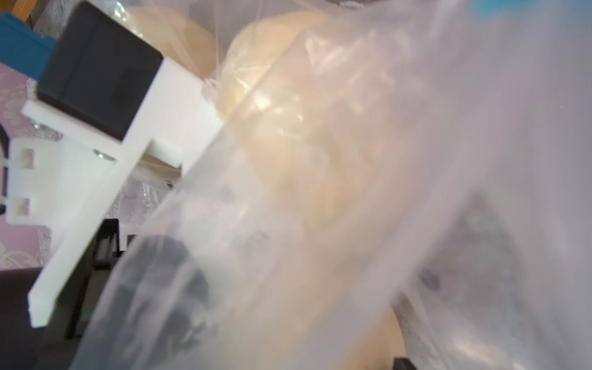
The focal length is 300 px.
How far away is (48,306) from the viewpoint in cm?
9.2

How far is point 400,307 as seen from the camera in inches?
5.29

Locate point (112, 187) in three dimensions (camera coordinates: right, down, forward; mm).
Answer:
(-59, 1, 98)

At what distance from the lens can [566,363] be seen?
10.0 cm

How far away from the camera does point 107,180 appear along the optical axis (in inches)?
3.83

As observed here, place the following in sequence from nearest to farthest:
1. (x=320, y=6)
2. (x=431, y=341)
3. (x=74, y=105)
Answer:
1. (x=74, y=105)
2. (x=431, y=341)
3. (x=320, y=6)

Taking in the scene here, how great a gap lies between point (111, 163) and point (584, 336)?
168 millimetres

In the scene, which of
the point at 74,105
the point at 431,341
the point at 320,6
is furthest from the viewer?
the point at 320,6

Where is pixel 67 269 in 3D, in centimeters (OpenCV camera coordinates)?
(-7.2, 2.5, 9.4)

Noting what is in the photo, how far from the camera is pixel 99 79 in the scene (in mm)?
94

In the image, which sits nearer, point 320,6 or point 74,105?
point 74,105

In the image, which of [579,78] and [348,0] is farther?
[348,0]

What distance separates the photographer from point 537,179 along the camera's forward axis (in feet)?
0.341

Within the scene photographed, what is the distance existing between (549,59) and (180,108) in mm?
123

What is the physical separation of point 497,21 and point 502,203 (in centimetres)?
6.0

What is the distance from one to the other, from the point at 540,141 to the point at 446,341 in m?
0.081

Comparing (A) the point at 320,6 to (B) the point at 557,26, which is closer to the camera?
(B) the point at 557,26

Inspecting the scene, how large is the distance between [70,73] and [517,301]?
0.539 feet

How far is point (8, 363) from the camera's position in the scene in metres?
0.091

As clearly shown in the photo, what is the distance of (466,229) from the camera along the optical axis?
0.117 meters

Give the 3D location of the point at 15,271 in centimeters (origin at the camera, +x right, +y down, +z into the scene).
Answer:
(-10.5, 3.1, 11.3)

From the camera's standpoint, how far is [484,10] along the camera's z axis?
4.39 inches
